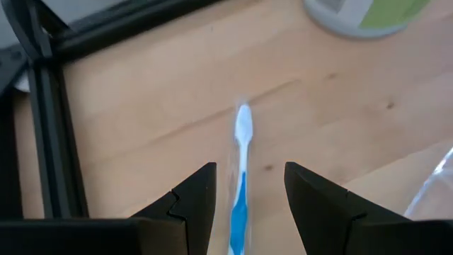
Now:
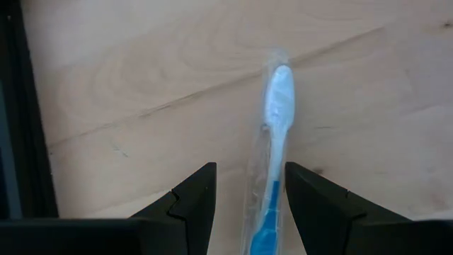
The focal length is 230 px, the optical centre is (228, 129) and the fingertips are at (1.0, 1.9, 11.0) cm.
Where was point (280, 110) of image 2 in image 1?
[243, 131]
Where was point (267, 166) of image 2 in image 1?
[238, 165]
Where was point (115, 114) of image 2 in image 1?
[131, 143]
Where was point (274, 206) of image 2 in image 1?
[244, 186]
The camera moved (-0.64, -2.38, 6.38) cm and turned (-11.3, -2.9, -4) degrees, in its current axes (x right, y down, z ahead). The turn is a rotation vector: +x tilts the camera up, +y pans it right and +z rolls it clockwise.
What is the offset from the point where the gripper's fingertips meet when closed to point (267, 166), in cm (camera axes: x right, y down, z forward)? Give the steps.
Match in image 1: (238, 165)
Lens distortion: small
Without the rotation = (238, 165) rotated by (11.3, 2.9, 4) degrees = (249, 120)
Shift in y = 120 - 166 = -46 px
Pixels from centre = 120 - 129 = -9 px
Depth = (focal length × move down - pixels from centre × move ahead) / shift = (230 × (-2.38) - (-9) × 6.38) / (-46) = (-547.4 - (-57.42)) / (-46) = -489.98 / (-46) = 10.7 cm
Right of the camera = (x - centre x) × depth / focal length = (267 - 228) × 10.7 / 230 = 1.8 cm
Down from the camera = (y - centre y) × depth / focal length = (166 - 129) × 10.7 / 230 = 1.7 cm
From the fingertips = (right, down, depth) - fingertips = (1.8, 1.7, 10.7) - (1.0, 1.9, 11.0) = (0.8, -0.2, -0.3) cm
Between the fingers? yes
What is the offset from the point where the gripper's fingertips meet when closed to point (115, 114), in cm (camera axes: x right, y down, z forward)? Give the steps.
Match in image 1: (131, 143)
Lens distortion: small
Without the rotation = (131, 143) rotated by (11.3, 2.9, 4) degrees = (144, 91)
Shift in x = 144 - 115 = 29 px
Pixels from centre = 144 - 228 = -84 px
Depth = (focal length × move right - pixels from centre × move ahead) / shift = (230 × (-0.64) - (-84) × 6.38) / 29 = (-147.2 - (-535.92)) / 29 = 388.72 / 29 = 13.4 cm
Right of the camera = (x - centre x) × depth / focal length = (115 - 228) × 13.4 / 230 = -6.6 cm
Down from the camera = (y - centre y) × depth / focal length = (114 - 129) × 13.4 / 230 = -0.9 cm
From the fingertips = (right, down, depth) - fingertips = (-6.6, -0.9, 13.4) - (1.0, 1.9, 11.0) = (-7.6, -2.8, 2.4) cm
Between the fingers? no
